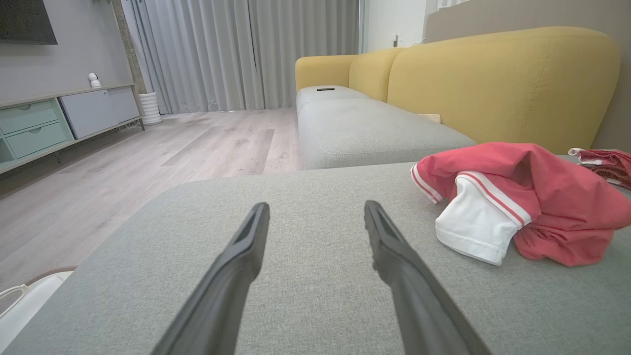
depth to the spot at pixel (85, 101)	1.86 metres
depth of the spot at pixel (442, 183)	0.32 metres
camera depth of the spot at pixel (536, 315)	0.21 metres
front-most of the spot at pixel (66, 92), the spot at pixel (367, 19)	The spot at pixel (66, 92)
